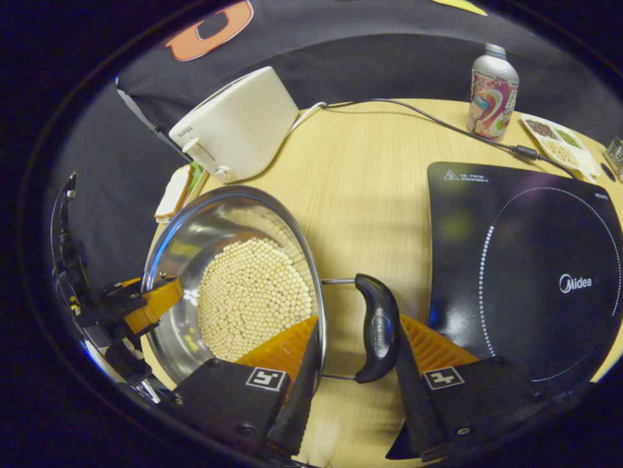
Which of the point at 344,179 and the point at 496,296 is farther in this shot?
the point at 344,179

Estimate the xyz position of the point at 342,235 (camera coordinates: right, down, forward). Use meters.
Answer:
(0.033, 0.002, 0.217)

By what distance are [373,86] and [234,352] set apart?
61.4 centimetres

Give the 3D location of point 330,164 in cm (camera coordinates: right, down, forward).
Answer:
(2.3, -11.0, 27.5)

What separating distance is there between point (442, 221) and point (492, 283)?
69mm

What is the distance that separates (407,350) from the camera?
0.280 ft

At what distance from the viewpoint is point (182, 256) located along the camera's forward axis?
24.0 centimetres

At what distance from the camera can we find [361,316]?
175 millimetres

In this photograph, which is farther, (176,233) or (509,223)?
(176,233)

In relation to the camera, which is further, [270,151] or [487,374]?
[270,151]

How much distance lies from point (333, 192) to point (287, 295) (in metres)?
0.145

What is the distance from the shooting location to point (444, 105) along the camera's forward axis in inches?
10.23

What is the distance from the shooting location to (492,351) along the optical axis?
8.0cm

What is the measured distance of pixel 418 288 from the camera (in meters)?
0.161

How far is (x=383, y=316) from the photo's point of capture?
4.44 inches

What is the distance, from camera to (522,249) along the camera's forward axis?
0.097 m

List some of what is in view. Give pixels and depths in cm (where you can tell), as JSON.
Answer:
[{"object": "black cable", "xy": [429, 120]}, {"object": "wire utensil", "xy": [622, 158]}, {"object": "black induction cooktop", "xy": [540, 259]}, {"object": "pot", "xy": [209, 228], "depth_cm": 24.0}, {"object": "small divided dish", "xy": [559, 146]}, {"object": "patterned bottle", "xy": [493, 95]}]

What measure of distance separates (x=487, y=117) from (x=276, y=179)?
324 millimetres
